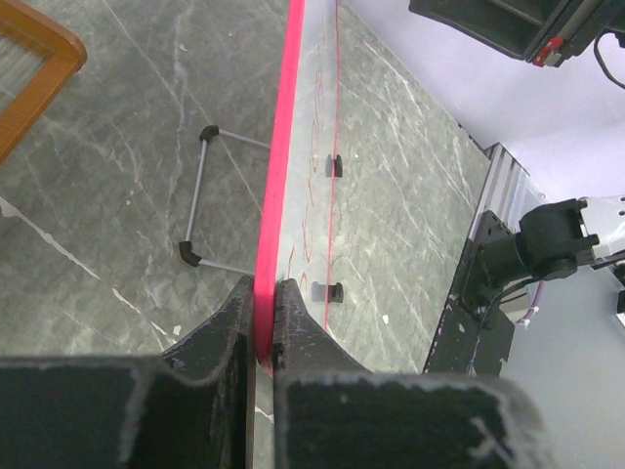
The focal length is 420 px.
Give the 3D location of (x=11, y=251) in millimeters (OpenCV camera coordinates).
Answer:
(-226, 13, 300)

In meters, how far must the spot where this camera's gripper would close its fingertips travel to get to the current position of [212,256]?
0.256

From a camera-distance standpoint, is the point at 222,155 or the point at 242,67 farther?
the point at 242,67

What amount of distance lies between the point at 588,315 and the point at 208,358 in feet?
2.853

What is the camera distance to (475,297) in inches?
23.16

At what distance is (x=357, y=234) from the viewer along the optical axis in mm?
517

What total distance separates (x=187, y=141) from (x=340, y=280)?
0.222m

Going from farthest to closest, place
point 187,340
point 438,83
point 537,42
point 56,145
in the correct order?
point 438,83 > point 56,145 > point 537,42 > point 187,340

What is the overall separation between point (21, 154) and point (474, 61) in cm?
69.2

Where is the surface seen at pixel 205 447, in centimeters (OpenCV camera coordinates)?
(-1.4, 2.8, 5.4)

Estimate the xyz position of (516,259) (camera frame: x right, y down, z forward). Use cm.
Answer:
(26.7, 3.3, 56.9)

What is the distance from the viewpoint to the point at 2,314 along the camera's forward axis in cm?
28.4

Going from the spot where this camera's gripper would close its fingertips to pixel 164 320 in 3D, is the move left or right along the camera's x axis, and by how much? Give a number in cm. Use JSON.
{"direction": "left", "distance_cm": 11.0}

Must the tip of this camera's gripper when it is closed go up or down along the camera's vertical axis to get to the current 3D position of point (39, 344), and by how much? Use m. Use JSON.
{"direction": "down", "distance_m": 0.061}

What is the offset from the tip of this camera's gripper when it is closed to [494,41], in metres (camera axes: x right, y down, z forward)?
(0.130, -0.141, 0.125)

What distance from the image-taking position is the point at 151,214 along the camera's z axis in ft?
1.225

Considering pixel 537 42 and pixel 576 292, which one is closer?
pixel 537 42

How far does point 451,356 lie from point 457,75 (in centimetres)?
49.7

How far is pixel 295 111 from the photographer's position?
0.520 ft

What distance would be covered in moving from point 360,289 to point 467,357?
0.178 metres

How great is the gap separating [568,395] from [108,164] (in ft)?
2.300

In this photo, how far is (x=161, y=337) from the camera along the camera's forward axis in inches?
13.41

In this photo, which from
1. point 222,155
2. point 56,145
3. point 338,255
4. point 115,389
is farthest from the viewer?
point 338,255

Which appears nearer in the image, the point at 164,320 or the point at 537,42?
the point at 537,42

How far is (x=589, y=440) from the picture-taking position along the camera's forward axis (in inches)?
25.01

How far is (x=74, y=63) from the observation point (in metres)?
0.363

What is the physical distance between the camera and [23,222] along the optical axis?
1.024 ft
